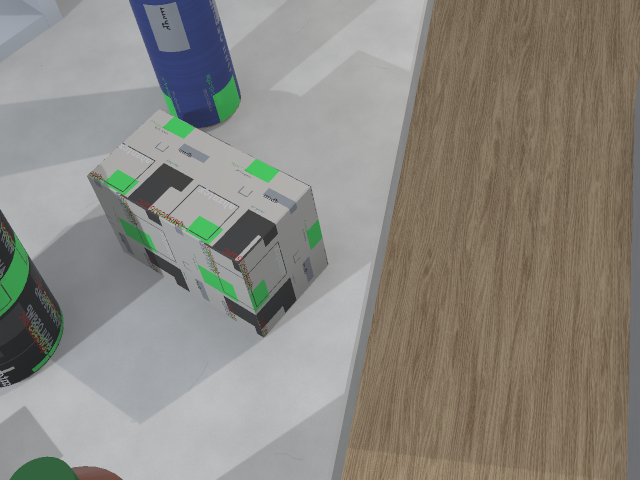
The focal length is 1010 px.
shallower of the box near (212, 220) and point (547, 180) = The box near (212, 220).
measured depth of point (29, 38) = 0.802 m.
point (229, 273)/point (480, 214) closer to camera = Point (229, 273).
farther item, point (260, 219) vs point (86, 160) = Point (86, 160).
